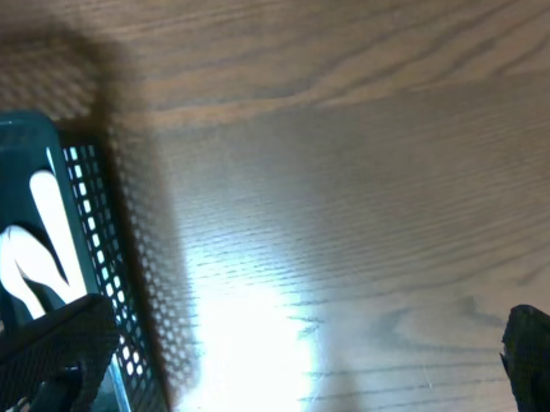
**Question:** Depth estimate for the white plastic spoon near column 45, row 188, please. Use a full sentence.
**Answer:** Along the camera's viewing axis, the white plastic spoon near column 45, row 188 is 0.321 m out.

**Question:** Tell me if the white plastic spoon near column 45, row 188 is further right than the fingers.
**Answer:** No.

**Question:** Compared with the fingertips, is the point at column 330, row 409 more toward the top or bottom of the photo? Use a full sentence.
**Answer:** The point at column 330, row 409 is closer to the bottom edge than the fingertips.

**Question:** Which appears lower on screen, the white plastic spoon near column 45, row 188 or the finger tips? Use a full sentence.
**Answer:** The finger tips are lower in the image.

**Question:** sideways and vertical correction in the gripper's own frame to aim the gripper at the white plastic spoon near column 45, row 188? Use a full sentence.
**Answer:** The sideways and vertical offset from the gripper's axis to the white plastic spoon near column 45, row 188 is 0.206 m to the left and 0.068 m down.

